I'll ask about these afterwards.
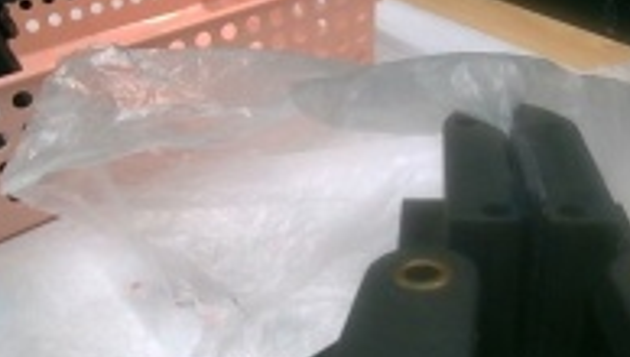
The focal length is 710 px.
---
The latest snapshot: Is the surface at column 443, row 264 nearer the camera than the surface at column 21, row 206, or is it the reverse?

The surface at column 443, row 264

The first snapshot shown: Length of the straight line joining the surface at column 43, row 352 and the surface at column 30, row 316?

About 0.9 inches

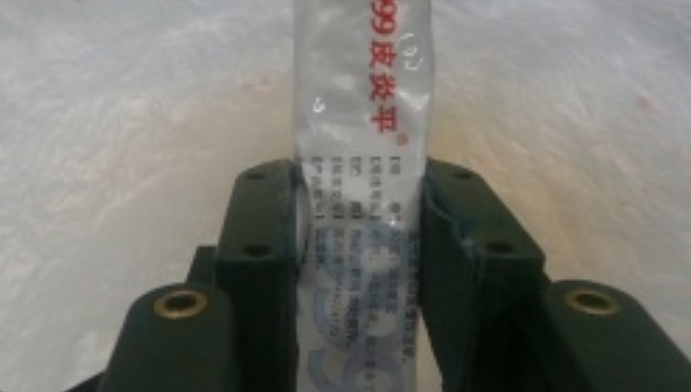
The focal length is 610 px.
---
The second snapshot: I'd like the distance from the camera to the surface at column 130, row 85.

About 7.8 inches

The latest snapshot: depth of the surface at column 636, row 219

About 7.2 inches

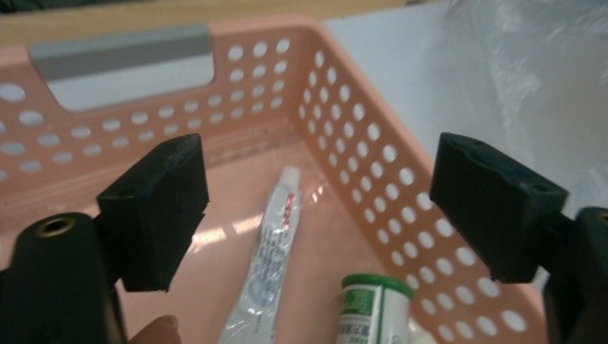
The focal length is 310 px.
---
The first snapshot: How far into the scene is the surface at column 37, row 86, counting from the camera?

About 13.4 inches

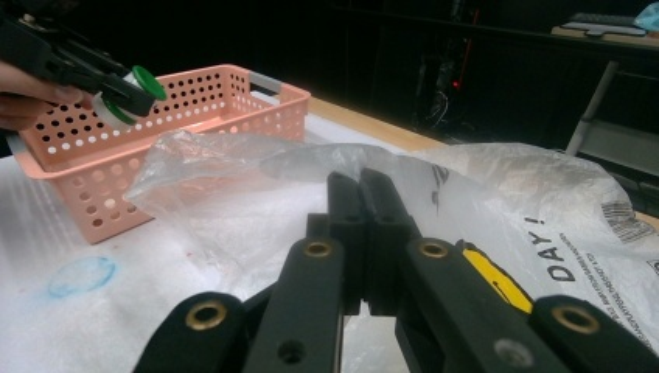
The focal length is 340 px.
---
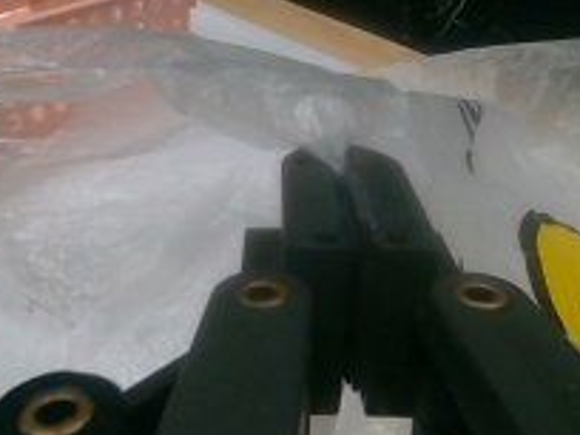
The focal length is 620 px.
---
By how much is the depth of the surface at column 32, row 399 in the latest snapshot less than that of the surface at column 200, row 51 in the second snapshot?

6.1 inches

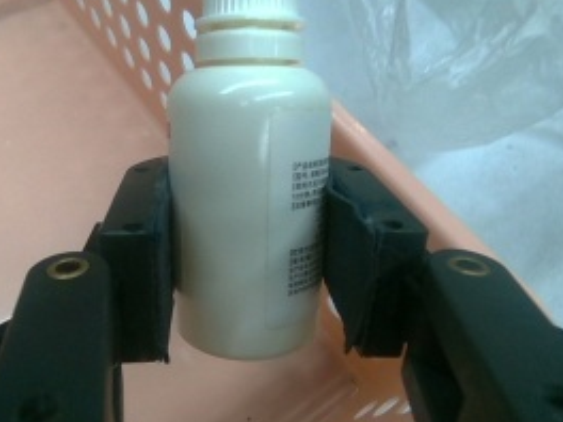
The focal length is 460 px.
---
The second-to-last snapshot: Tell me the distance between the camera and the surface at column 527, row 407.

About 2.2 inches

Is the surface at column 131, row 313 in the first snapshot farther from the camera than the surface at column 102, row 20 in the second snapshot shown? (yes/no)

Yes

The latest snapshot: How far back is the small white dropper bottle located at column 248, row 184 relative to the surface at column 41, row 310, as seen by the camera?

About 1.1 inches

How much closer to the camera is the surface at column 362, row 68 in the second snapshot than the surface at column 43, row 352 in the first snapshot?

8.7 inches

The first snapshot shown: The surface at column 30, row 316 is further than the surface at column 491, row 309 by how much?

About 9.6 inches

